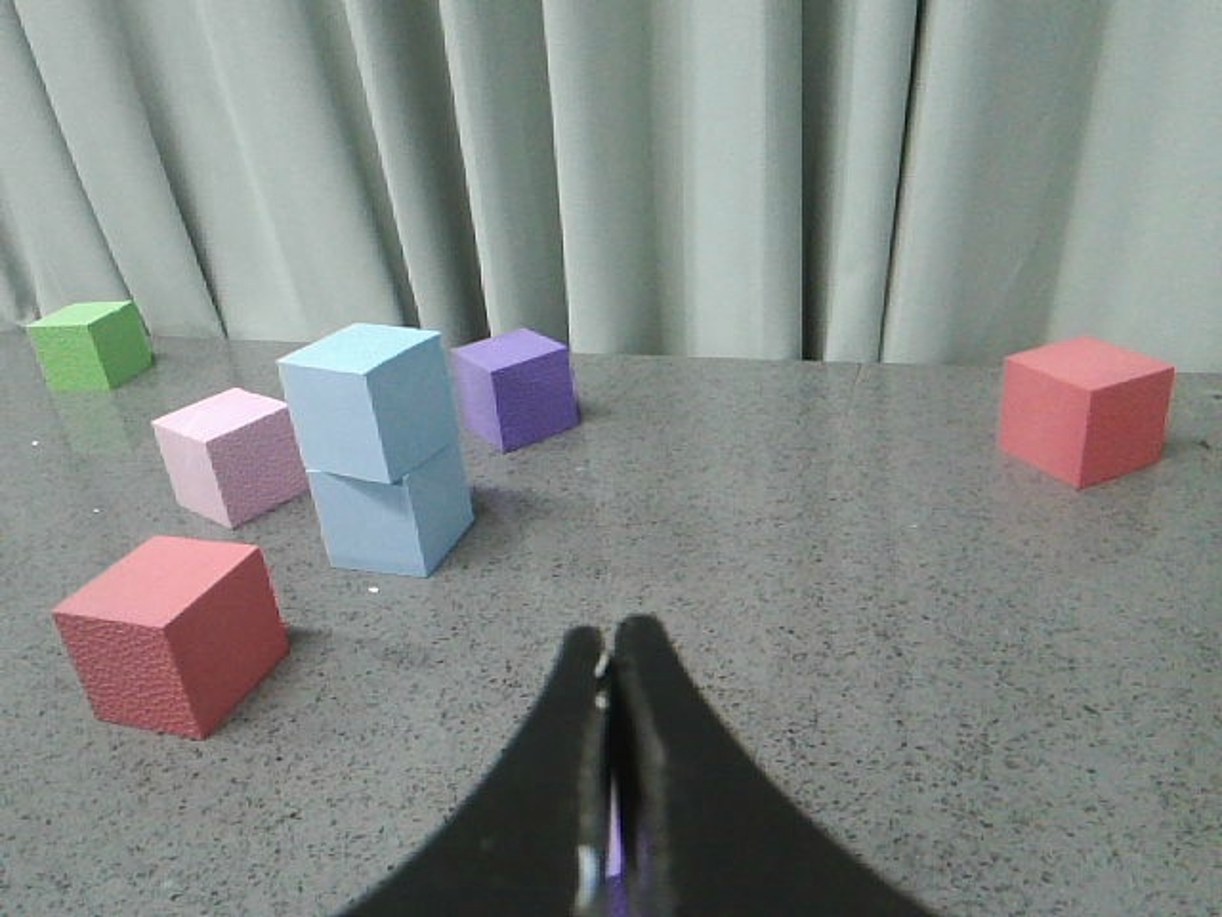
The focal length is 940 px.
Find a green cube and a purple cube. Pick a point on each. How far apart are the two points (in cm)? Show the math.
Green cube: at (90, 344), depth ≈ 79.5 cm
Purple cube: at (510, 377), depth ≈ 61.5 cm
Difference in the image plane ≈ 37.1 cm
Depth difference = 79.5 − 61.5 = 18.0 cm
Straight-line distance = √(difference in the image plane² + depth difference²) = √(37.1² + 18.0²) = 41.2 cm
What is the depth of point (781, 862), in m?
0.067
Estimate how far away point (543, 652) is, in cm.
44.0
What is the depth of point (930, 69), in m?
0.617
